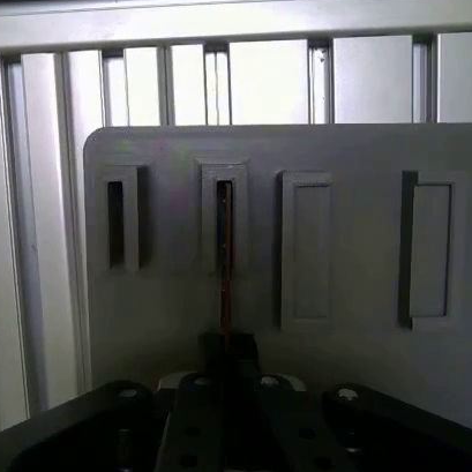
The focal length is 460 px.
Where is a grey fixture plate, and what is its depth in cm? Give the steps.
Location: (399, 293)
Edges: (320, 126), (320, 384)
Apparent size = 384 - 126 = 258 px
True size ≈ 9.8 cm
Depth = focal length × true size / apparent size = 460 × 9.8 / 258 = 17.5 cm
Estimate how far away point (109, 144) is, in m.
0.17
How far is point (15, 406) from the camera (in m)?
0.19
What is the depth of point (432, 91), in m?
0.17
